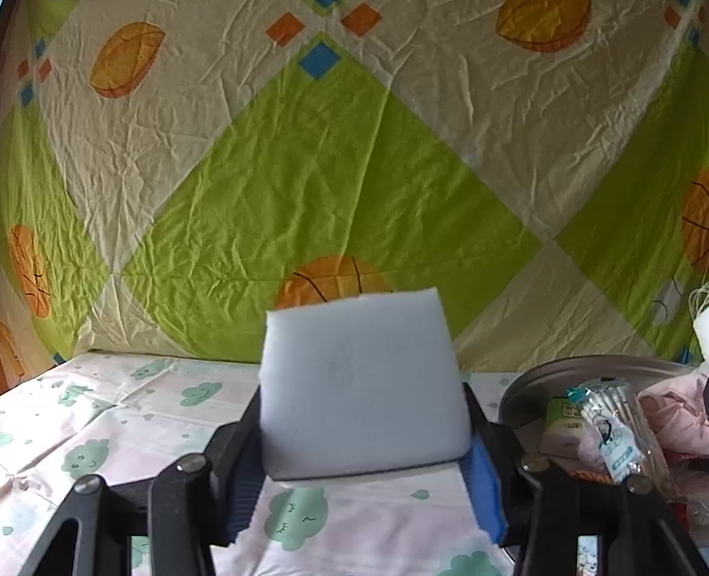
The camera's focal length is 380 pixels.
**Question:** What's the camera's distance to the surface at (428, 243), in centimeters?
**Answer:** 39.6 cm

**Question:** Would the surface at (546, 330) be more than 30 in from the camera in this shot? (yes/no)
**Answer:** no

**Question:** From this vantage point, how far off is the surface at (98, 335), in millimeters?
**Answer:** 489 mm

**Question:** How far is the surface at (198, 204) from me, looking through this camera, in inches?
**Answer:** 16.3 in

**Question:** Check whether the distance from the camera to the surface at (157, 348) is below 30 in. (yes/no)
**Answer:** yes

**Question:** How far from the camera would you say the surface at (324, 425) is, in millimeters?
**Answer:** 93 mm

